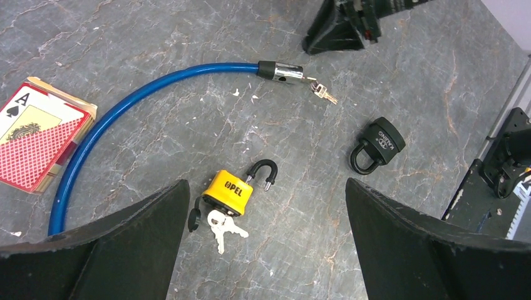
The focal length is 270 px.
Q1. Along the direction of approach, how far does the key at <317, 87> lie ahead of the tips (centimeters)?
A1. ~24.0 centimeters

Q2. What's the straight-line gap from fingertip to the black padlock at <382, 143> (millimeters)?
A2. ~283 millimeters

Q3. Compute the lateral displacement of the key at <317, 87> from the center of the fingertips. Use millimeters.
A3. 73 millimeters right

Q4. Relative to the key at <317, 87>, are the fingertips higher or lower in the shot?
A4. lower

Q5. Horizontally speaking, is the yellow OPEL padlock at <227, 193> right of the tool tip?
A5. nope

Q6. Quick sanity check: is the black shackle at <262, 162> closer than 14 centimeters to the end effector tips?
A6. nope

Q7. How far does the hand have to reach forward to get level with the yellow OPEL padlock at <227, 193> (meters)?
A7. ~0.071 meters

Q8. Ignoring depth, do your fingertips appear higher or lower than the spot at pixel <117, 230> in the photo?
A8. higher

